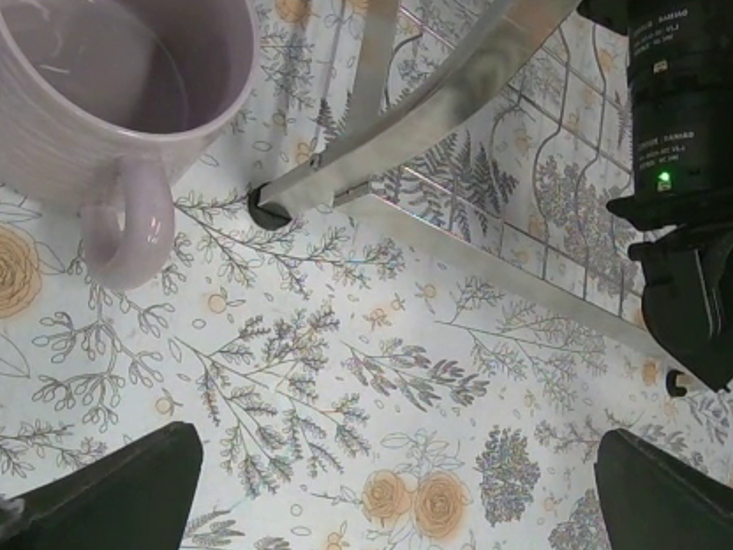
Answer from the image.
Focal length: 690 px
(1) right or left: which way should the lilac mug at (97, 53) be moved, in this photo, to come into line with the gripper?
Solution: Right.
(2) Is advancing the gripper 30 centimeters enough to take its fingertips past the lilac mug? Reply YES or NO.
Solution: YES.
